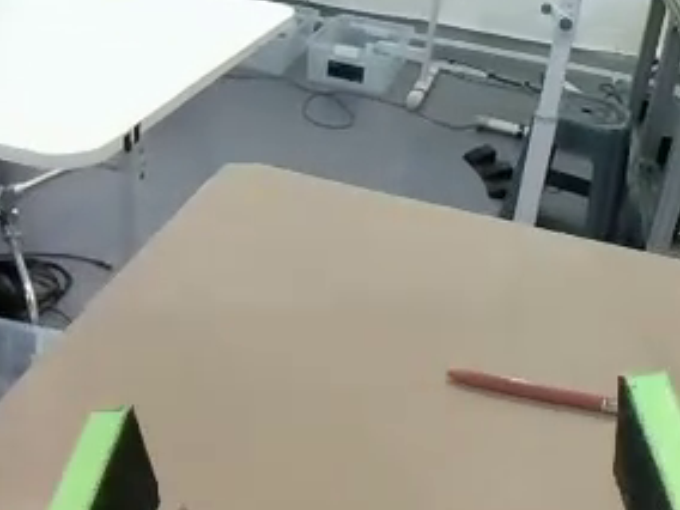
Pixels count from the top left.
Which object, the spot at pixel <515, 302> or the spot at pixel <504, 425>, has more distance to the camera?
The spot at pixel <515, 302>
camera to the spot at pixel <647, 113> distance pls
273.3 cm
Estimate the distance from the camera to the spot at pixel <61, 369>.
49.2 cm
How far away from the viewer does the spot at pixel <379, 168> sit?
292.3 cm
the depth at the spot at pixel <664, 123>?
262.5 cm
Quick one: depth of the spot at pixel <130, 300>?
56.4 cm
